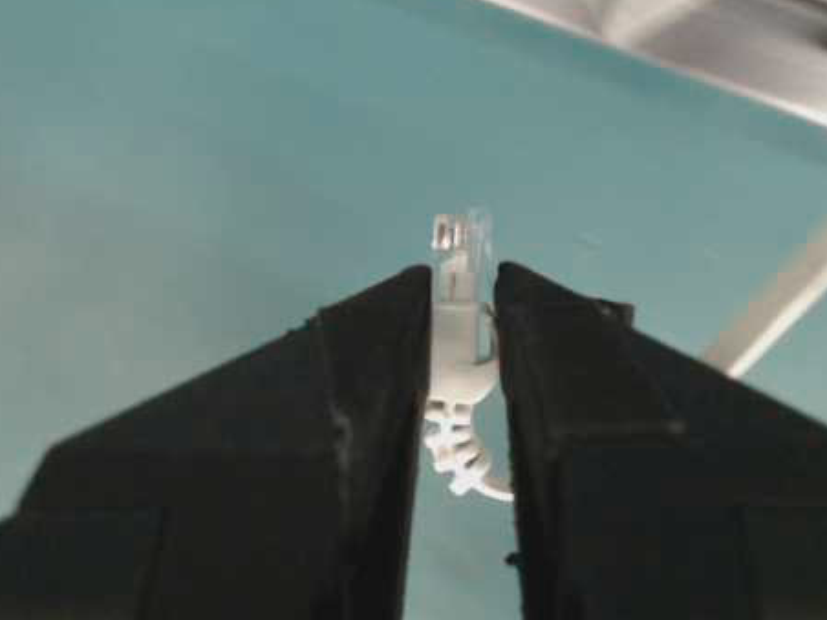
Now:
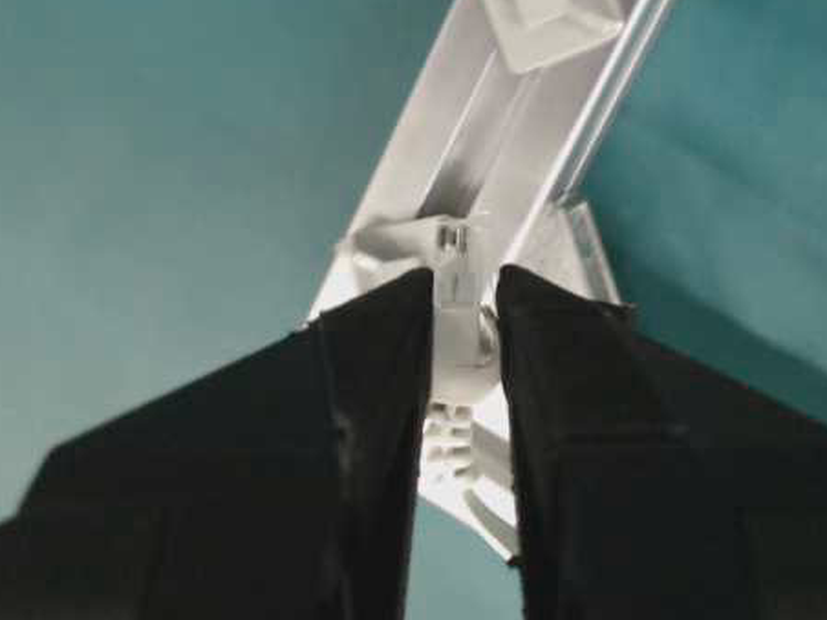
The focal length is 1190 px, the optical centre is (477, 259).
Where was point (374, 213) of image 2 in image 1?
out of view
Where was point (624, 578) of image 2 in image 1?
on the gripper
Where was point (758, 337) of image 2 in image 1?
out of view
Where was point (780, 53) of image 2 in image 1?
out of view
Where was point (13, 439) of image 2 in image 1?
out of view
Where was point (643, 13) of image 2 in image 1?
out of view
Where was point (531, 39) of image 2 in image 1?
out of view
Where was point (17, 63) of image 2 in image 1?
out of view
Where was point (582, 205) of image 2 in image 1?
out of view
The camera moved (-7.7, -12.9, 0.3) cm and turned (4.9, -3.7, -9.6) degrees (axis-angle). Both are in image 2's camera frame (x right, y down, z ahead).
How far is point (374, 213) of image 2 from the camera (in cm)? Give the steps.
Match in image 1: out of view, so can't triangulate
Depth by eye: about 20.8 cm
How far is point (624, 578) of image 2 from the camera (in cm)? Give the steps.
Match in image 1: it moves with the camera, so can't triangulate
Depth by eye: about 7.3 cm
